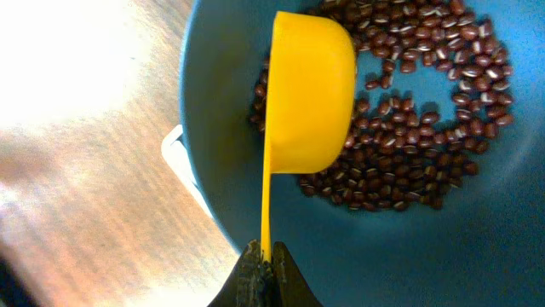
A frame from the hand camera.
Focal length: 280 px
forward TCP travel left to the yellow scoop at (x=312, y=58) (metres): 0.04
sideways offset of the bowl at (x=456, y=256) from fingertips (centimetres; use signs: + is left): -8
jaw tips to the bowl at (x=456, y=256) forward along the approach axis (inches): 1
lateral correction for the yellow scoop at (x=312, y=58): right
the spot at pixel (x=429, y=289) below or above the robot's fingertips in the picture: below
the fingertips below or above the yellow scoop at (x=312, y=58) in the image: below
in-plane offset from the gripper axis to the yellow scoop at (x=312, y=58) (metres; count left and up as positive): -0.02, 0.06
